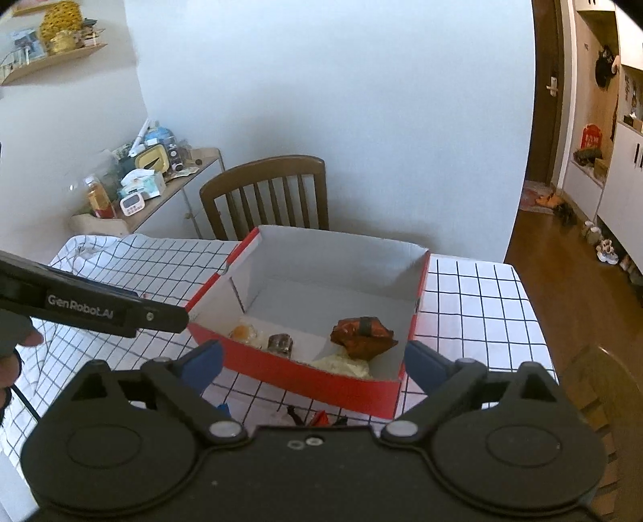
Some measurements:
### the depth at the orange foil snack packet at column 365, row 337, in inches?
Somewhere near 13.7 inches.

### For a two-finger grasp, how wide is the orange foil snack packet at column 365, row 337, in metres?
Around 0.064 metres, I'd say.

